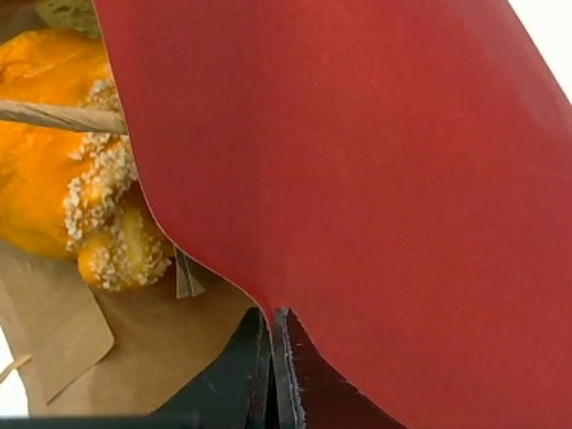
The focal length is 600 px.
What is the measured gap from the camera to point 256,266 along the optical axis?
0.153 meters

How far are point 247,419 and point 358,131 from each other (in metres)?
0.116

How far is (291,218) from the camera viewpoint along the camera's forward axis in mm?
162

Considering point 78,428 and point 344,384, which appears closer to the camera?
point 78,428

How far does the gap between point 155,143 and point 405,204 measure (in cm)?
7.8

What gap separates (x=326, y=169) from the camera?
0.560 ft

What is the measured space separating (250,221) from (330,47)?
0.061 metres

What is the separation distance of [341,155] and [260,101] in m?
0.028

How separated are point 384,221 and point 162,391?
0.156 m

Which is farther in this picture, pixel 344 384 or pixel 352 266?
pixel 352 266

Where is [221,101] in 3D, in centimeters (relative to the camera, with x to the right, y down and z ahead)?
(-1.7, -3.0, 16.0)

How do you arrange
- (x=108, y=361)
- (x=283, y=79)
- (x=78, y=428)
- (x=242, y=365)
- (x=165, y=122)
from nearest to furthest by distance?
(x=78, y=428) → (x=242, y=365) → (x=165, y=122) → (x=283, y=79) → (x=108, y=361)

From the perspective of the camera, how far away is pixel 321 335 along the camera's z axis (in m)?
0.156

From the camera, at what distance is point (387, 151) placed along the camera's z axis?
0.599ft

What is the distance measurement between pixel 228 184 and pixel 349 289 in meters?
0.043

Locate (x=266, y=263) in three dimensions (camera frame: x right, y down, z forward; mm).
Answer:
(-5, 13, 155)

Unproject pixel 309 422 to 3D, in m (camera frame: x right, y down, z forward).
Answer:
(0.003, 0.027, 0.078)

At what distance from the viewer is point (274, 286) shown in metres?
0.153

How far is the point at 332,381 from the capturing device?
96mm

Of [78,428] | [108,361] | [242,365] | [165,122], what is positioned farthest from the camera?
[108,361]

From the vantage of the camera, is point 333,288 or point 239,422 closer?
point 239,422

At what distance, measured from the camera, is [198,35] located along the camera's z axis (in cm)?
16.0

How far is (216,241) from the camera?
149 millimetres
